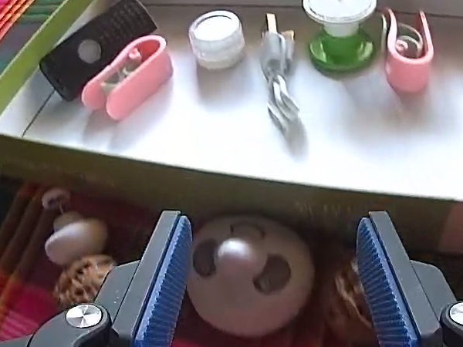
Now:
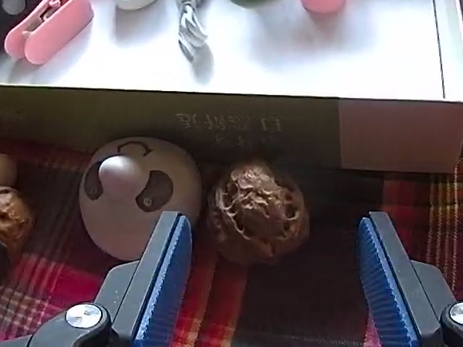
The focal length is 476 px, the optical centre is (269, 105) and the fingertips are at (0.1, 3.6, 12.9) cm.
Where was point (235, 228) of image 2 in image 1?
[356, 314]
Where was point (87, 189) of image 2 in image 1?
[197, 266]
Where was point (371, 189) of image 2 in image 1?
[462, 273]
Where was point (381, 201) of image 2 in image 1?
out of view
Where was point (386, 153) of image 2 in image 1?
out of view
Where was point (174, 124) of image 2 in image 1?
[273, 199]
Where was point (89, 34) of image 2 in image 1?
[171, 91]
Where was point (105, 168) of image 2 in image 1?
[223, 251]
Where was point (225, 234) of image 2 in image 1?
[344, 317]
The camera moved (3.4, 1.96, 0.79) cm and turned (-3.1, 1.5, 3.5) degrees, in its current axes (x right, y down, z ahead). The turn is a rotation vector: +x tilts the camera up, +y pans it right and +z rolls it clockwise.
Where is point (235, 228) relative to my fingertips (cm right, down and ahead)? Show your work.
In image 1: (356, 314)
Lens distortion: large, but it has little effect on this depth
Without the rotation = (356, 314) rotated by (3.1, -1.5, -3.5) degrees = (353, 278)
Parallax in x = 353 − 235 = 118 px
Pixels from centre = 353 − 269 = 84 px
Depth = (focal length × move right − pixels from centre × move ahead) / parallax = (476 × 3.4 − 84 × 0.79) / 118 = (1618.4 − 66.36) / 118 = 1552.04 / 118 = 13.2 cm
Right of the camera = (x − centre x) × depth / focal length = (235 − 269) × 13.2 / 476 = -0.9 cm
Down from the camera = (y − centre y) × depth / focal length = (228 − 105) × 13.2 / 476 = 3.4 cm
Offset = (right, down, depth) − fingertips = (-0.9, 3.4, 13.2) − (0.1, 3.6, 12.9) = (-1.0, -0.2, 0.3) cm
Would closing now pinch that exact spot? yes
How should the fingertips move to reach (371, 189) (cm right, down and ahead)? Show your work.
In image 1: (462, 273)
Lens distortion: too large to triangulate
Estimated depth ≈ 14.7 cm
Right of the camera = (x − centre x) × depth / focal length = (371 − 269) × 14.7 / 476 = 3.1 cm
Down from the camera = (y − centre y) × depth / focal length = (189 − 105) × 14.7 / 476 = 2.6 cm
Offset = (right, down, depth) − fingertips = (3.1, 2.6, 14.7) − (0.1, 3.6, 12.9) = (3.0, -1.0, 1.8) cm
Would closing now pinch that exact spot? no
